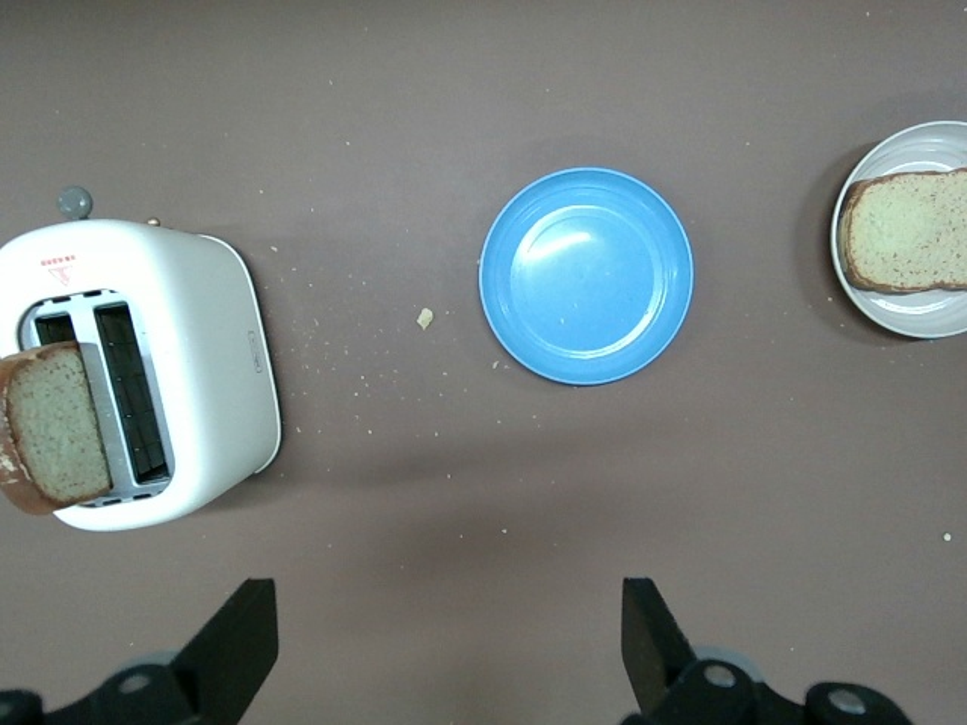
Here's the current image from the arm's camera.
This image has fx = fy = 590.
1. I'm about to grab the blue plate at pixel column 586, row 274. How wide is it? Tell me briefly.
That'd be about 7.8 inches.
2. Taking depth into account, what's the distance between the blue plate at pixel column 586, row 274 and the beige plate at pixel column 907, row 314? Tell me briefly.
Estimated: 12.5 inches.
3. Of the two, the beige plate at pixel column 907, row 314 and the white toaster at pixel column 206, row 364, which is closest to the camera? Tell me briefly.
The white toaster is nearer.
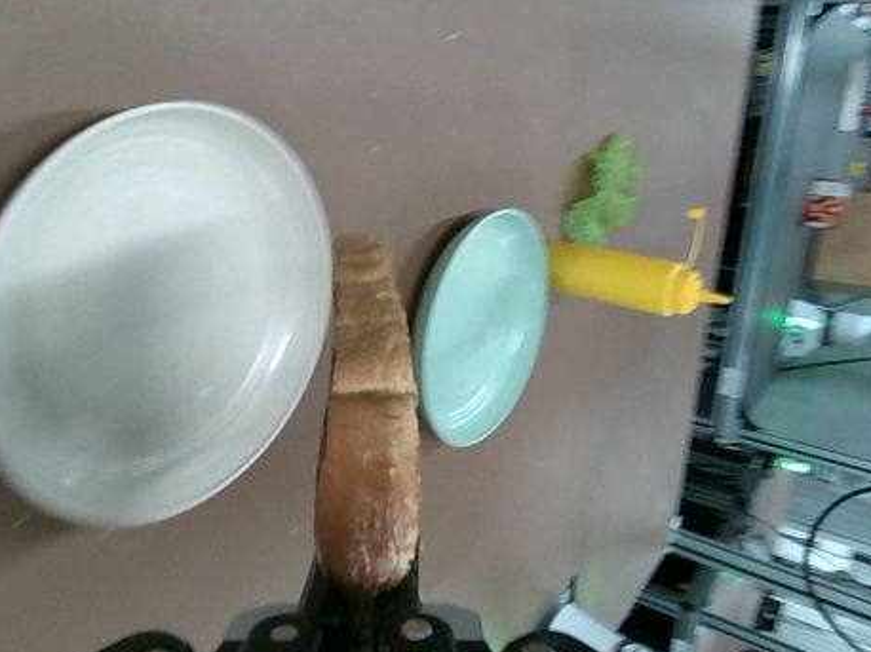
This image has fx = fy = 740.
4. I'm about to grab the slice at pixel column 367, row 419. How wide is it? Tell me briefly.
That'd be about 0.7 inches.
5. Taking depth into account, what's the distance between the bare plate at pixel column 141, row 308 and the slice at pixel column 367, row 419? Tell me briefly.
Estimated: 9.7 inches.
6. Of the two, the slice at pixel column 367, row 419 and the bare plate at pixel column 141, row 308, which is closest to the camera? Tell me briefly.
The slice is nearer.
